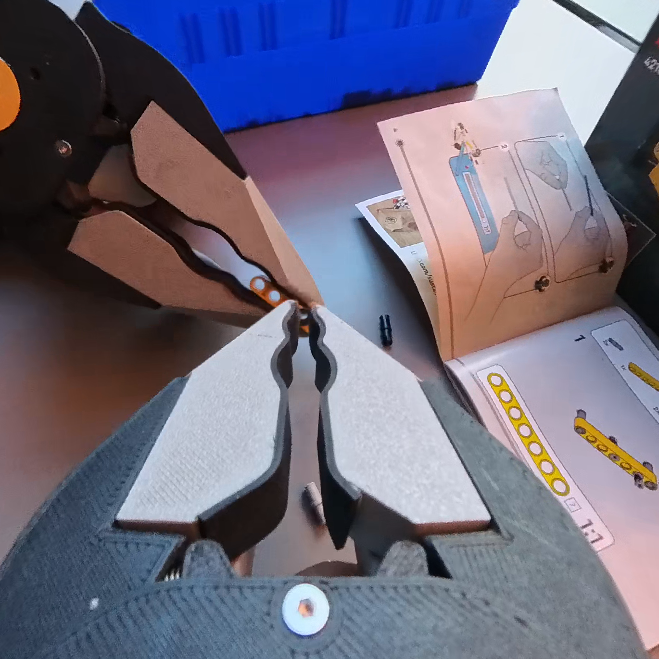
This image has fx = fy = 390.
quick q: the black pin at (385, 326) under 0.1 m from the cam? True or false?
false
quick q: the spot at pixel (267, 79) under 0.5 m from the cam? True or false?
true
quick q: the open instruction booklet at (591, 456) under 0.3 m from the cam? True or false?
true
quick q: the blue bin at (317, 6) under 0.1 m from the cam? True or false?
false
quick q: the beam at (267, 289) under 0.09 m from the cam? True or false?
false
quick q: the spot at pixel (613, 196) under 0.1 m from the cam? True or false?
false
